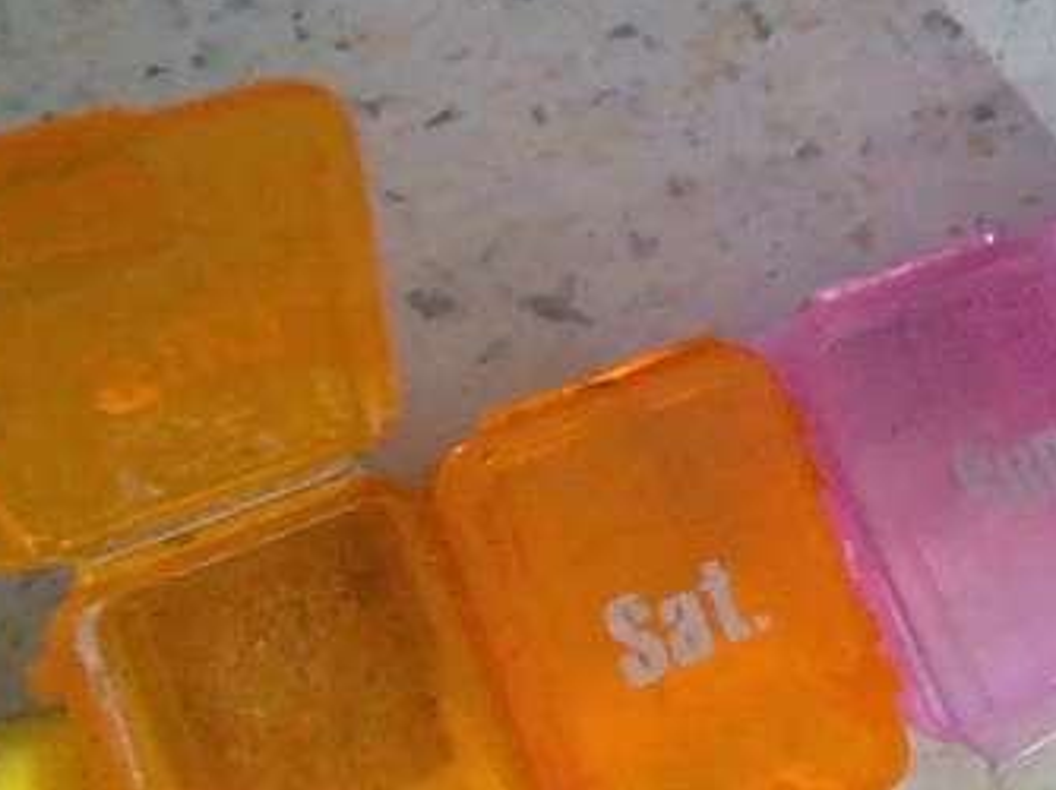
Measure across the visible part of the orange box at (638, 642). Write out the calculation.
True size ≈ 2.8 cm
Endpoints: (504, 692), (842, 567)
Size in the image = √((842 − 504)² + (692 − 567)²) = 360 px
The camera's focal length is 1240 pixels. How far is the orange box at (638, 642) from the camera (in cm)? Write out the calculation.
Distance = focal length × true size ÷ size in the image = 1240 × 2.8 ÷ 360 = 9.6 cm
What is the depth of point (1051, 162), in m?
0.138
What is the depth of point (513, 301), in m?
0.117
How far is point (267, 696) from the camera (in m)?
0.084
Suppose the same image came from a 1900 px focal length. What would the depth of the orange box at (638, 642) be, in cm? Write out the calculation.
Distance = focal length × true size ÷ size in the image = 1900 × 2.8 ÷ 360 = 14.8 cm
